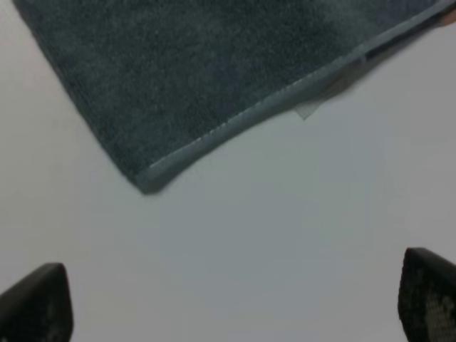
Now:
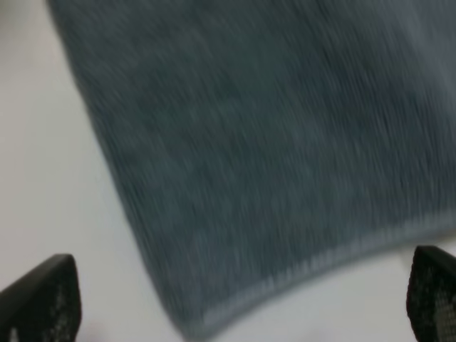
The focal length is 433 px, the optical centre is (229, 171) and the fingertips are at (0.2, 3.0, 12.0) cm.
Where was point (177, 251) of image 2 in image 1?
[120, 123]
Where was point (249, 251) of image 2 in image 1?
[177, 118]
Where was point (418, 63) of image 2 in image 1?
out of view
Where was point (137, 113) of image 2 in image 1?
[71, 28]
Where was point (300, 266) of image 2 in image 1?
[220, 126]
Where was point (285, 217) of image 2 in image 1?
[201, 91]
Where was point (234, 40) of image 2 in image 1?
out of view
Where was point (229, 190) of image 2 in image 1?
[153, 76]
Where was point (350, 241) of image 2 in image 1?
[255, 102]
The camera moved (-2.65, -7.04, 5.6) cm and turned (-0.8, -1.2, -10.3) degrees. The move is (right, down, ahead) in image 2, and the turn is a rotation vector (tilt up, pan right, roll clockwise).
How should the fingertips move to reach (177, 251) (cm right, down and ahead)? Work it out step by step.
Match in image 1: (120, 123)
Lens distortion: small
Corrected for the turn = (120, 123) rotated by (0.8, 1.2, 10.3) degrees = (140, 99)
Disparity in y = 99 - 251 = -152 px
Pixels from centre = 99 - 171 = -72 px
Depth = (focal length * move down - pixels from centre * move ahead) / disparity = (433 * (-7.04) - (-72) * 5.6) / (-152) = (-3048.32 - (-403.2)) / (-152) = -2645.12 / (-152) = 17.4 cm
Right of the camera = (x - centre x) * depth / focal length = (177 - 229) * 17.4 / 433 = -2.1 cm
Down from the camera = (y - centre y) * depth / focal length = (251 - 171) * 17.4 / 433 = 3.2 cm
Offset = (right, down, depth) - fingertips = (-2.1, 3.2, 17.4) - (0.2, 3.0, 12.0) = (-2.3, 0.2, 5.4) cm
Between the fingers? no
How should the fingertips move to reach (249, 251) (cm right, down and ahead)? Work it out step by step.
Match in image 1: (177, 118)
Lens distortion: small
Corrected for the turn = (177, 118) rotated by (0.8, 1.2, 10.3) degrees = (197, 104)
Disparity in y = 104 - 251 = -147 px
Pixels from centre = 104 - 171 = -67 px
Depth = (focal length * move down - pixels from centre * move ahead) / disparity = (433 * (-7.04) - (-67) * 5.6) / (-147) = (-3048.32 - (-375.2)) / (-147) = -2673.12 / (-147) = 18.2 cm
Right of the camera = (x - centre x) * depth / focal length = (249 - 229) * 18.2 / 433 = 0.8 cm
Down from the camera = (y - centre y) * depth / focal length = (251 - 171) * 18.2 / 433 = 3.4 cm
Offset = (right, down, depth) - fingertips = (0.8, 3.4, 18.2) - (0.2, 3.0, 12.0) = (0.6, 0.4, 6.2) cm
Between the fingers? no
